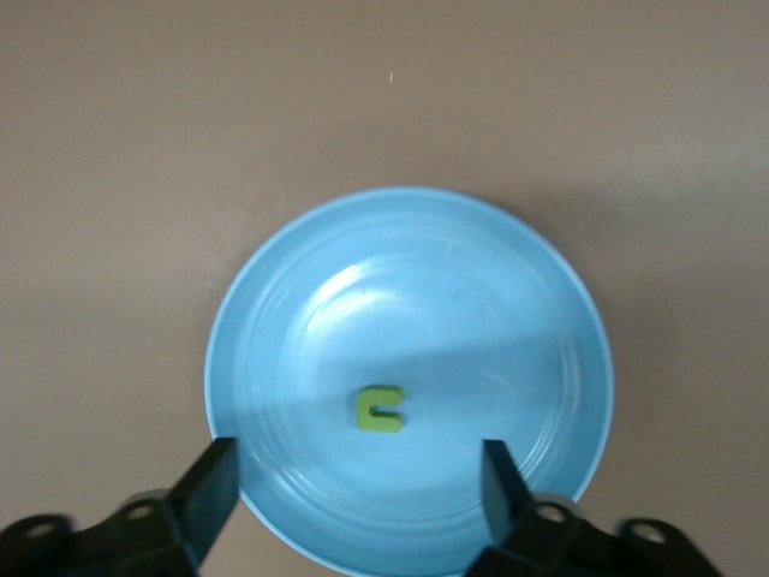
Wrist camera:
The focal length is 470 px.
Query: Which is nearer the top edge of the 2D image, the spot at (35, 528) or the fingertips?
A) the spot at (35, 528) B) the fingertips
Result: B)
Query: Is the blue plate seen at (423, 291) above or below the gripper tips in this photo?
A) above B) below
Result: A)
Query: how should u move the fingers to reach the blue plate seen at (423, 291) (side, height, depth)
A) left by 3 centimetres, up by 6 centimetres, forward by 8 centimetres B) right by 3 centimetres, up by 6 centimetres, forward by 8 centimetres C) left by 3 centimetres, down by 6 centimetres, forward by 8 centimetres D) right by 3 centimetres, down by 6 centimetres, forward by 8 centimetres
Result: B)
